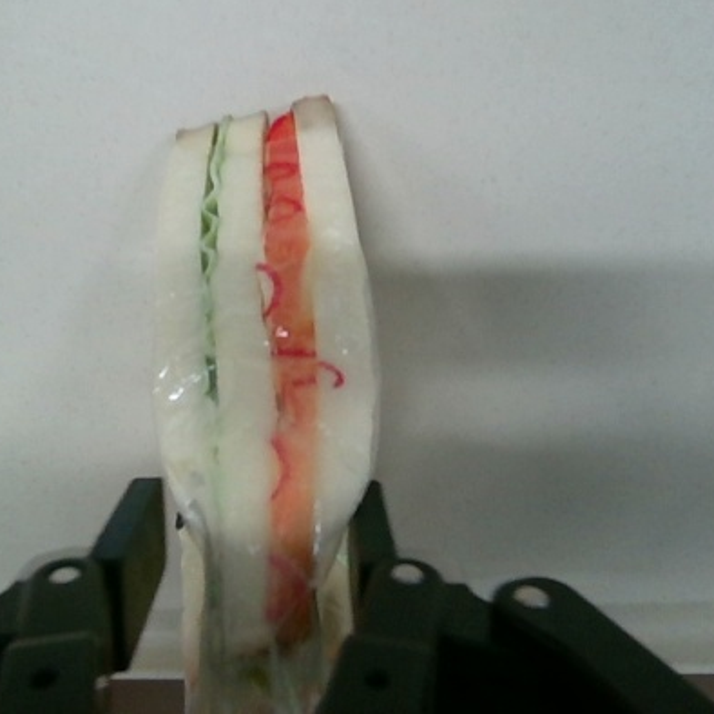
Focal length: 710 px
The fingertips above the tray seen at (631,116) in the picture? no
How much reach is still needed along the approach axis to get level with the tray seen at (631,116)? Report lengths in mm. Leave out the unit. 51
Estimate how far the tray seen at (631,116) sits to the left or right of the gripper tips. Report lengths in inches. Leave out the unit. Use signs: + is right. +4.1
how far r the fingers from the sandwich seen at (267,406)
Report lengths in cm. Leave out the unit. 3.4
